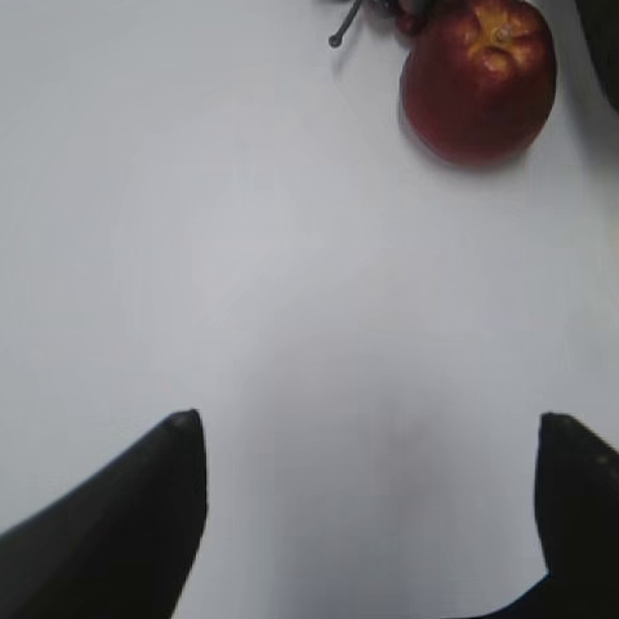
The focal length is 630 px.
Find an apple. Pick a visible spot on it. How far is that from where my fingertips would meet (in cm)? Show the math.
Where the fingertips would meet: pixel (372, 462), depth: about 12.0 cm
Apple: pixel (481, 67), depth: about 26.8 cm
Ahead = object depth - fingertip depth = 26.8 - 12.0 = 14.8 cm
Right of the fingertips: about 4.9 cm
Down from the fingertips: about -12.7 cm
Distance = sqrt(ahead^2 + right^2 + down^2) = sqrt(14.8^2 + 4.9^2 + (-12.7)^2) = 20.1 cm
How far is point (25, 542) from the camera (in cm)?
7.6
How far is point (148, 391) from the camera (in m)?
0.310
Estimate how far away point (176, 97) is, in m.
0.325
